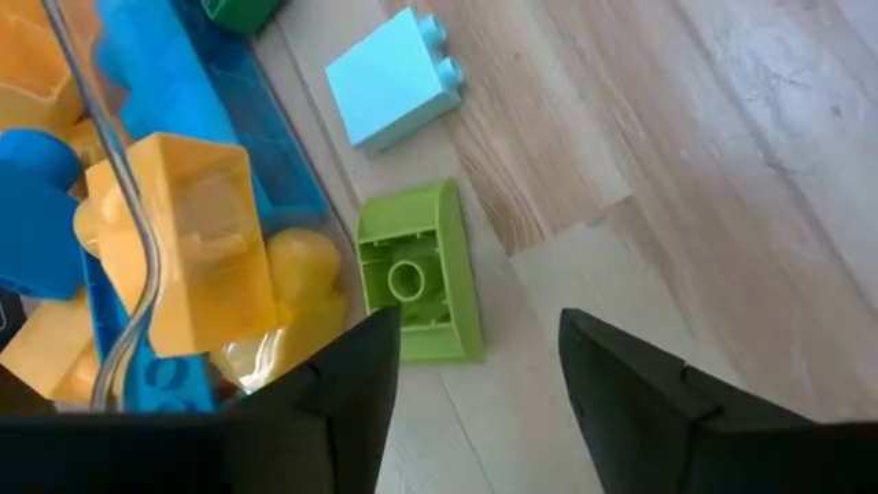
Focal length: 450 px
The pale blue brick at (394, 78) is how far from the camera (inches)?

5.9 inches

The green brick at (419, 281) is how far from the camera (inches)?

5.7 inches

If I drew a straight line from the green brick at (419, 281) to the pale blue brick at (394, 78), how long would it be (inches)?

2.7 inches

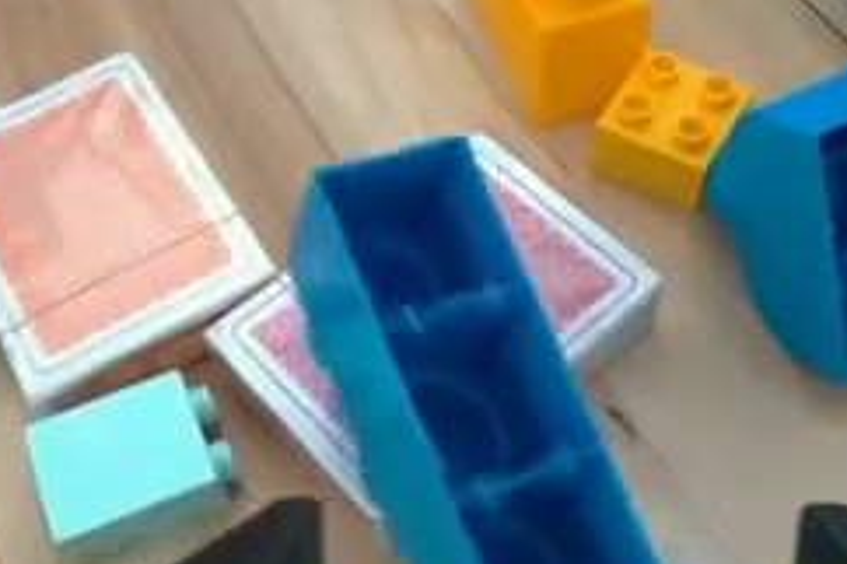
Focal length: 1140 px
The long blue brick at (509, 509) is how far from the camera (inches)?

7.8 inches

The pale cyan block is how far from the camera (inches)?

10.3 inches

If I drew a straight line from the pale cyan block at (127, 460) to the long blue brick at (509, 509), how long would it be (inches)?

4.1 inches

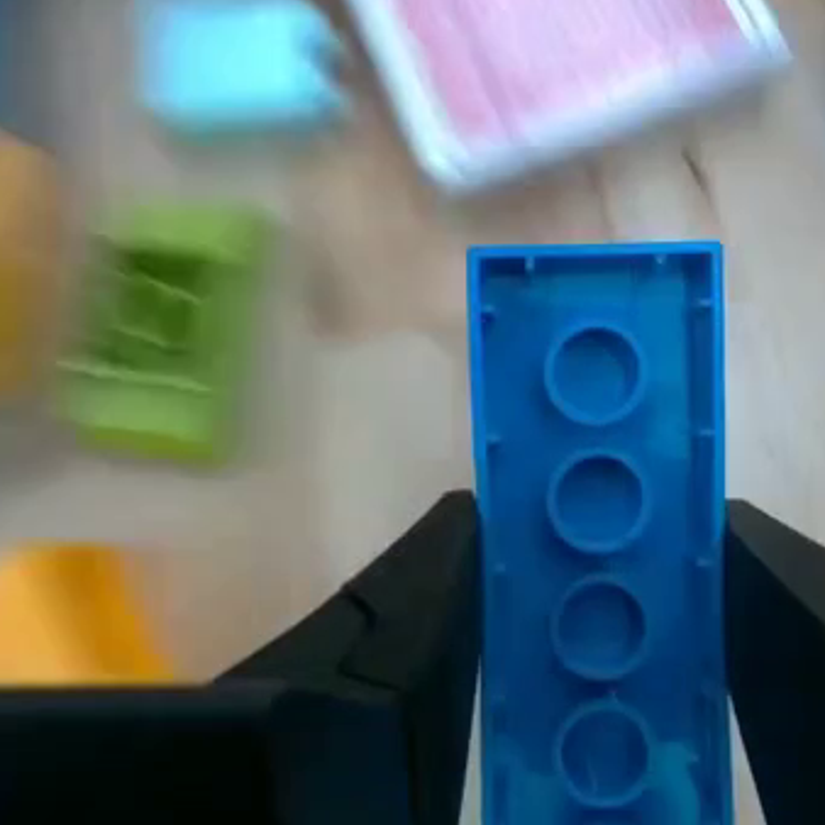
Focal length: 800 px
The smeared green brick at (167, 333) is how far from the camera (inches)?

6.8 inches

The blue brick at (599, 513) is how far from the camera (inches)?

3.7 inches

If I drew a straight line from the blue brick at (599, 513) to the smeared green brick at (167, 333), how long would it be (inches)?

4.8 inches

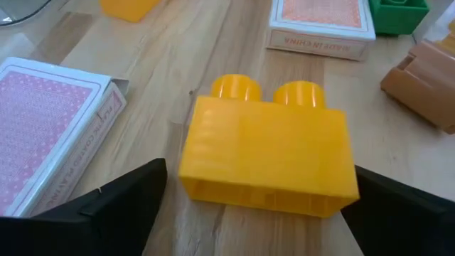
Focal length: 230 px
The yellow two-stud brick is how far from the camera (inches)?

3.3 inches

